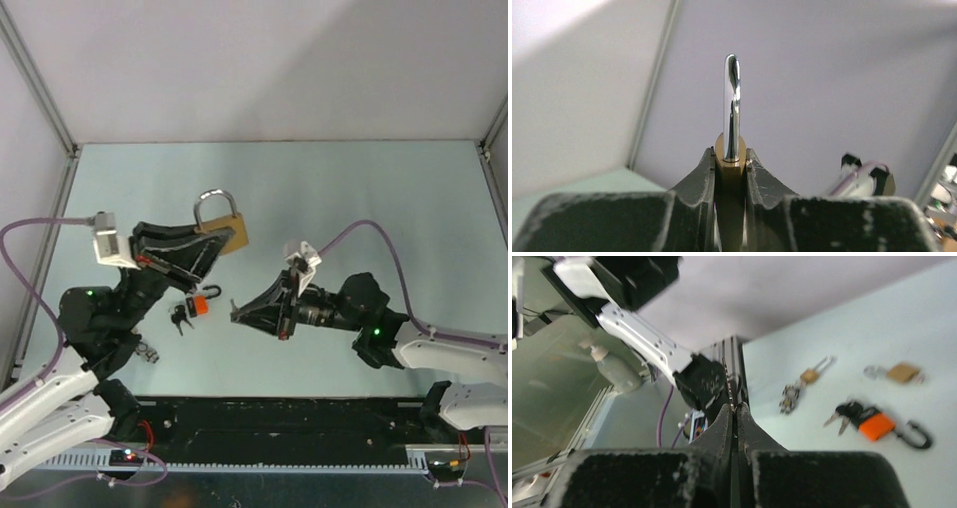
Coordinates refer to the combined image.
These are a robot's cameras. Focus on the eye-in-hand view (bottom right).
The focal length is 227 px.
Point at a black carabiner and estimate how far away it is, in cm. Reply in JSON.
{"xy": [919, 435], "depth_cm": 30.7}
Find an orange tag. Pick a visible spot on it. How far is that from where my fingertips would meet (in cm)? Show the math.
Where the fingertips would meet: at (735, 409), depth: about 14.9 cm
Orange tag: at (875, 424), depth: about 32.2 cm
Ahead = object depth - fingertip depth = 32.2 - 14.9 = 17.3 cm
Right of the fingertips: about 20.0 cm
Down from the fingertips: about 4.3 cm
Total distance = sqrt(ahead^2 + right^2 + down^2) = sqrt(17.3^2 + 20.0^2 + 4.3^2) = 26.8 cm
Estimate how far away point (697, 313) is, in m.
0.664
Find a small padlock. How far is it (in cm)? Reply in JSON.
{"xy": [808, 376], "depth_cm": 45.6}
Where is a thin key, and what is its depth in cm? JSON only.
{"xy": [726, 382], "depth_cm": 43.7}
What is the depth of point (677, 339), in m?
0.720
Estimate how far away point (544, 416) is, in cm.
158.4
